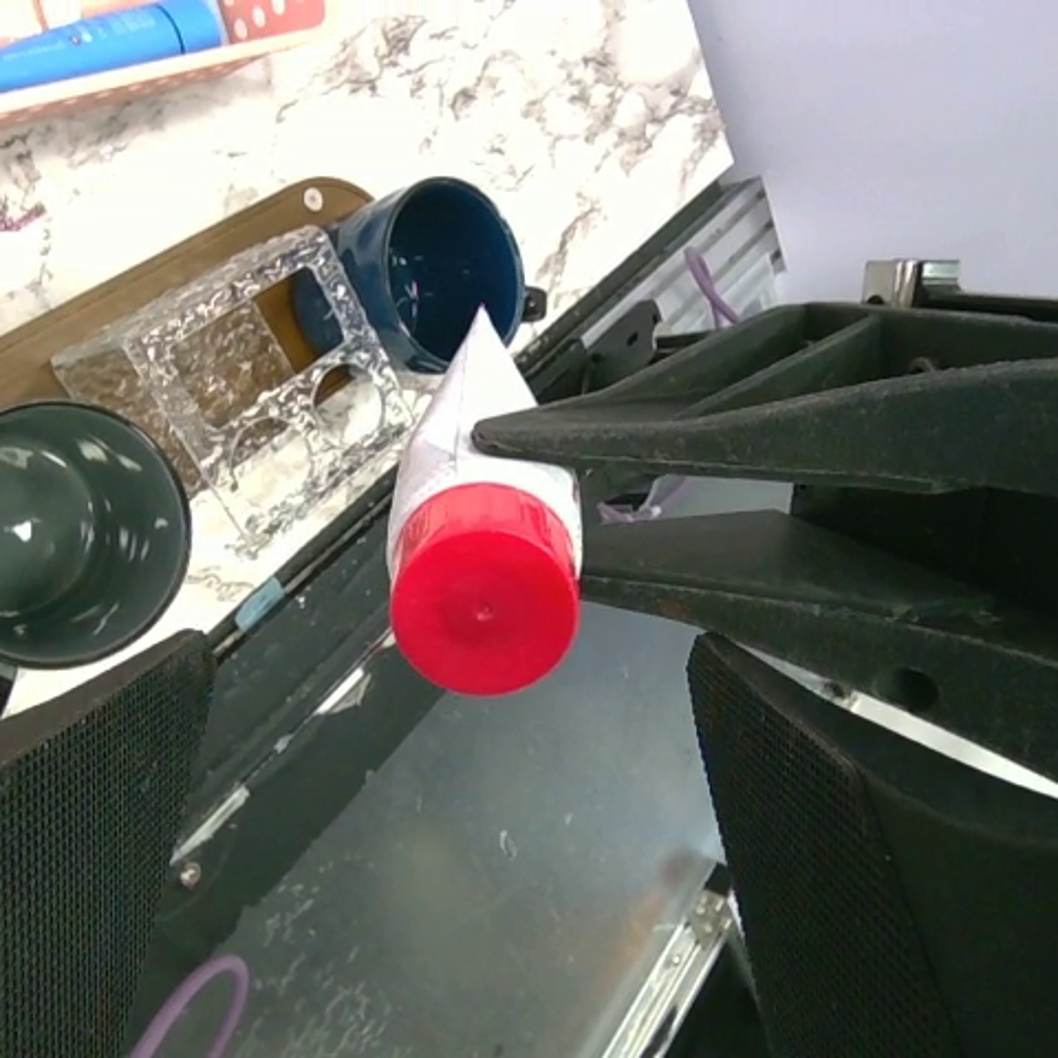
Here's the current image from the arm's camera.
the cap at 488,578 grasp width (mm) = 25
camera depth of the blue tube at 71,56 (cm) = 34.5
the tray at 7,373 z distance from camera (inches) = 13.8
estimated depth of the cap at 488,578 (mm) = 119
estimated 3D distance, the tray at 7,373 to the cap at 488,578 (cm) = 31.2
